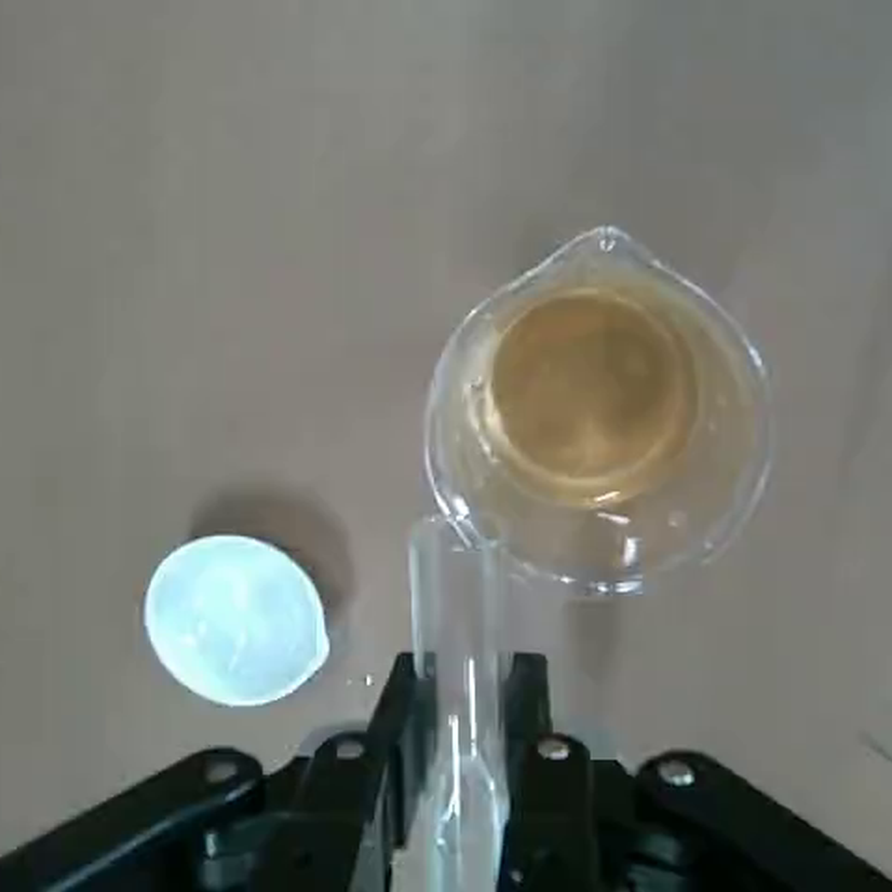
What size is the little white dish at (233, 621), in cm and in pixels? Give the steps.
True span ≈ 6.6 cm
Opposite edges: (195, 540), (275, 700)
Span in pixels = √((275 - 195)² + (700 - 540)²) = 179 px
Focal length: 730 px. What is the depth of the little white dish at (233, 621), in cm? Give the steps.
Distance = focal length × true span / span in pixels = 730 × 6.6 / 179 = 26.9 cm
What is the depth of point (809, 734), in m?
0.286
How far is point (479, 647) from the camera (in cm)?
18.8
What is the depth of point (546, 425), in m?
0.241
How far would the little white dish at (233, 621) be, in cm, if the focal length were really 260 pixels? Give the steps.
Distance = focal length × true span / span in pixels = 260 × 6.6 / 179 = 9.6 cm
